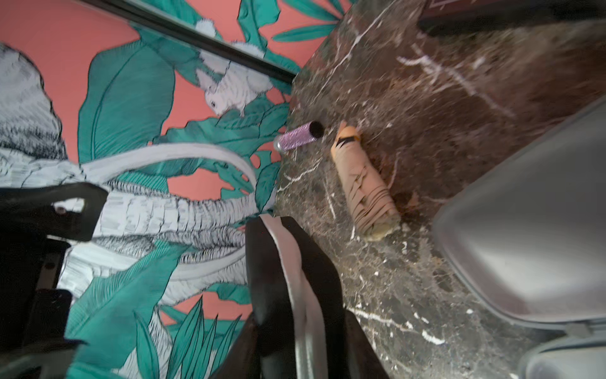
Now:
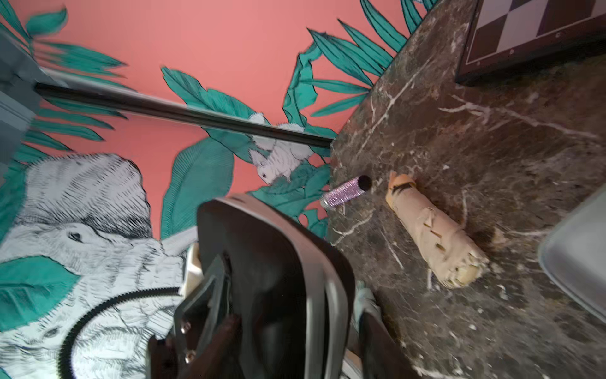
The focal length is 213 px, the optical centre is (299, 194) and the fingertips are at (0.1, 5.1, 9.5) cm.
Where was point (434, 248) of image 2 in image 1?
[359, 204]
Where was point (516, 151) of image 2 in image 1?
[449, 119]
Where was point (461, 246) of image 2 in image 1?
[381, 205]
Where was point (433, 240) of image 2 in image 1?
[359, 197]
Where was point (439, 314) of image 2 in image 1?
[355, 260]
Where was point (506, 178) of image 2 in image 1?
[434, 145]
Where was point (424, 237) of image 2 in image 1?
[352, 193]
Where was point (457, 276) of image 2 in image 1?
[372, 231]
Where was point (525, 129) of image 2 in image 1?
[463, 97]
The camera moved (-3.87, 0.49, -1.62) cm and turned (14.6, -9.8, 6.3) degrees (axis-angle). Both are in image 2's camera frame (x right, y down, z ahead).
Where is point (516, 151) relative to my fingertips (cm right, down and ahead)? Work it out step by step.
Match in image 1: (449, 119)
Lens distortion: small
Without the rotation = (449, 119) rotated by (-14.6, 9.8, -6.3) degrees = (490, 151)
Disparity in x = 490 - 516 = -26 px
Pixels from centre = 490 - 299 = 191 px
Depth = (focal length * move right - pixels from centre * move ahead) / disparity = (213 * (-3.87) - 191 * (-1.62)) / (-26) = (-824.31 - (-309.42)) / (-26) = -514.89 / (-26) = 19.8 cm
Right of the camera ~ 20.2 cm
Down from the camera ~ -3.8 cm
From the fingertips = (right, down, depth) - fingertips = (20.2, -3.8, 19.8) - (0.1, 5.1, 9.5) = (20.1, -8.9, 10.3) cm
Between the fingers? no
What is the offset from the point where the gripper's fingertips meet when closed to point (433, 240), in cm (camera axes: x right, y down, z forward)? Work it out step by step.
Match in image 1: (359, 197)
Lens distortion: small
Without the rotation = (359, 197) rotated by (-14.6, 9.8, -6.3) degrees = (407, 245)
Disparity in x = 407 - 433 = -26 px
Pixels from centre = 407 - 299 = 108 px
Depth = (focal length * move right - pixels from centre * move ahead) / disparity = (213 * (-3.87) - 108 * (-1.62)) / (-26) = (-824.31 - (-174.96)) / (-26) = -649.35 / (-26) = 25.0 cm
Right of the camera ~ 15.7 cm
Down from the camera ~ 5.0 cm
From the fingertips = (right, down, depth) - fingertips = (15.7, 5.0, 25.0) - (0.1, 5.1, 9.5) = (15.6, -0.1, 15.5) cm
Between the fingers? no
